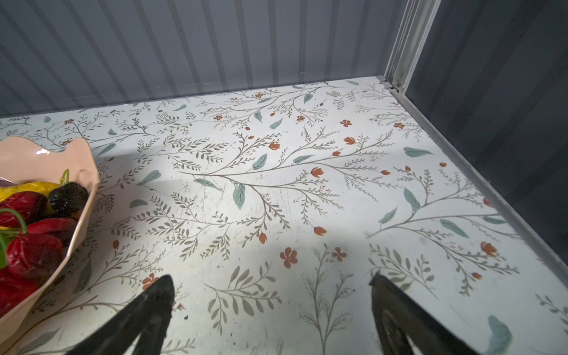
- Please estimate how far the spot at pixel 473,98 lies from the spot at pixel 196,212. Give it in cm. Digits only.
= 40.0
- What's the depth of the spot at pixel 196,212 in this frame, in cm? Digits only.
= 22.5
- What's the range from the camera to the spot at pixel 423,28, in cm? Digits only.
= 35.4
